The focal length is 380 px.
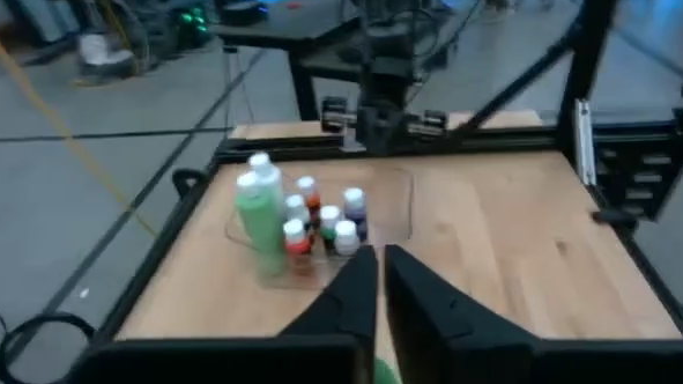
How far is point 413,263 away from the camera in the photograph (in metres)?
0.090

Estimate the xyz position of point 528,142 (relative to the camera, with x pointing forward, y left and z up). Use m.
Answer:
(0.736, -0.370, 0.097)

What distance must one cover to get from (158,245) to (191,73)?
12.201ft

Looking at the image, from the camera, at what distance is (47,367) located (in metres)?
1.440

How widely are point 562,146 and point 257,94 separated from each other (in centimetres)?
287.6

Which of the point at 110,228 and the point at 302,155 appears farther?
the point at 110,228

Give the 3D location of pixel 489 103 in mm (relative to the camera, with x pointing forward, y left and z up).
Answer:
(696, -276, 165)

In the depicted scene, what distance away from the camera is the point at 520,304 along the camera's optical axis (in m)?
0.484

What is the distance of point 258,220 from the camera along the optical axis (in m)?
0.509

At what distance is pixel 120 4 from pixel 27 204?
2.737 meters

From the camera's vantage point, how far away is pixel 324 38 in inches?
45.30

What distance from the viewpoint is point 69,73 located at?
4.334 m

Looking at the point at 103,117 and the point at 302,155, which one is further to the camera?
the point at 103,117

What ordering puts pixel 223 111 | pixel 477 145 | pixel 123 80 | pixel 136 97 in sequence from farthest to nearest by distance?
1. pixel 123 80
2. pixel 136 97
3. pixel 223 111
4. pixel 477 145

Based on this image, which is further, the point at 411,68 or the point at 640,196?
the point at 640,196

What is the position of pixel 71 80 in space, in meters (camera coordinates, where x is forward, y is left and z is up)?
(4.146, 3.024, 1.246)

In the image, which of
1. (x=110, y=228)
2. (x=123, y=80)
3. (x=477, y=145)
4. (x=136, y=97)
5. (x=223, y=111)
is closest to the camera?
(x=477, y=145)

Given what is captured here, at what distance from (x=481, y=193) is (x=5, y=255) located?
2.455 metres

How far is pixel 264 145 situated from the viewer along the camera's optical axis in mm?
855

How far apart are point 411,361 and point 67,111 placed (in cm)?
429.9

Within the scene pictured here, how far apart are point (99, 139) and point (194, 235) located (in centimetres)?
285.0

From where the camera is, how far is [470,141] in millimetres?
763

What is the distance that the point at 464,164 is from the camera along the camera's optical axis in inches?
28.80
